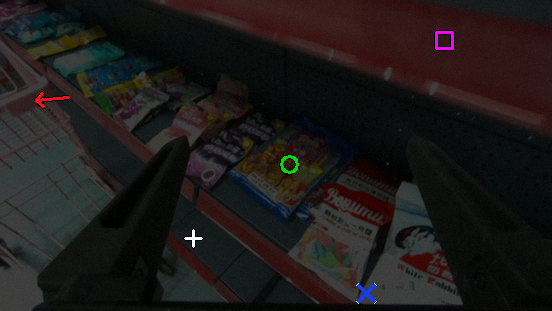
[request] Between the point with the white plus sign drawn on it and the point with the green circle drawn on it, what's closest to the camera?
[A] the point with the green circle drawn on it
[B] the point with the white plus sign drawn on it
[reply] [A]
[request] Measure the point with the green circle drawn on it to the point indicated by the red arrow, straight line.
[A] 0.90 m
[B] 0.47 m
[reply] [B]
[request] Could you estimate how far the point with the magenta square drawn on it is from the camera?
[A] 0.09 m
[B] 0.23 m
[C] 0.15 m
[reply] [C]
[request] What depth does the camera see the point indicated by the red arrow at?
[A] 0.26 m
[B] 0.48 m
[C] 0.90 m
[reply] [B]
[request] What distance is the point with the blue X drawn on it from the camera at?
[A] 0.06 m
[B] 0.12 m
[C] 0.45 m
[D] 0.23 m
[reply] [C]
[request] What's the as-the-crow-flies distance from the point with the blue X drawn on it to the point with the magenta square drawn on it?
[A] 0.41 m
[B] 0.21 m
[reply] [A]
